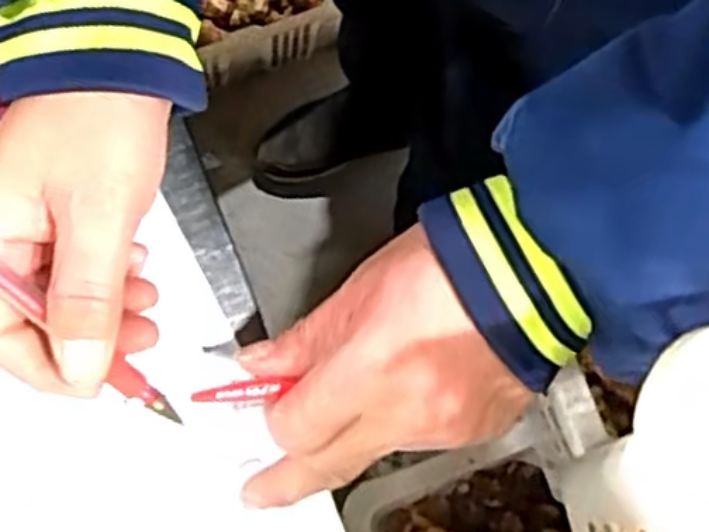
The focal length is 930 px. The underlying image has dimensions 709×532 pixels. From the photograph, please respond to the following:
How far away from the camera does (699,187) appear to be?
0.261 metres

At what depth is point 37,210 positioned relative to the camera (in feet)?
0.932

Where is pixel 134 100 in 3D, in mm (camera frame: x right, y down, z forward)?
(-70, -53, 288)

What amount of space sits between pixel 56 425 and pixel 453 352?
170 mm

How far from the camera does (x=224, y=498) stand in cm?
37.0

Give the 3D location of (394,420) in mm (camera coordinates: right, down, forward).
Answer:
(12, 49, 305)

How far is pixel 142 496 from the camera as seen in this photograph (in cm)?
36.8

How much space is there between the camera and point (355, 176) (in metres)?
1.184

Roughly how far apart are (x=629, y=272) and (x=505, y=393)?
0.243 ft

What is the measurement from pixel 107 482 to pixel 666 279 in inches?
8.87

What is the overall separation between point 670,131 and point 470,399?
0.345 feet

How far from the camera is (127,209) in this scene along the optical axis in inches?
11.07

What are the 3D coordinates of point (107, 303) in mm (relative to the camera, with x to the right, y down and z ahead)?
(-76, 11, 281)

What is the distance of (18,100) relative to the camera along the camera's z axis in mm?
279

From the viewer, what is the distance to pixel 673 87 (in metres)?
0.275

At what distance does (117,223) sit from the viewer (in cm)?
28.0

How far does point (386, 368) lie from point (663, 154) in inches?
4.07
